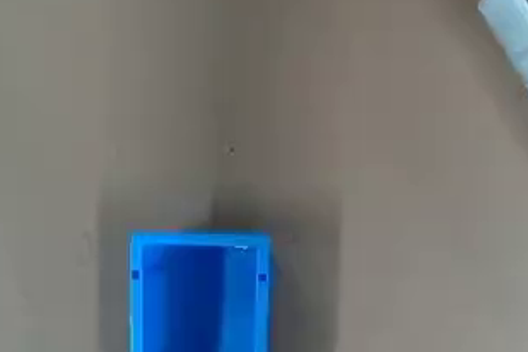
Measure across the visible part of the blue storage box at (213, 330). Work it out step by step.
Actual span ≈ 11.3 cm
Opposite edges: (130, 330), (269, 330)
Span in the image = 269 - 130 = 139 px
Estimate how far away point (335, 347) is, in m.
0.622
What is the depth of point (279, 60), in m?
0.600
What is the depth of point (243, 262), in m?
0.613
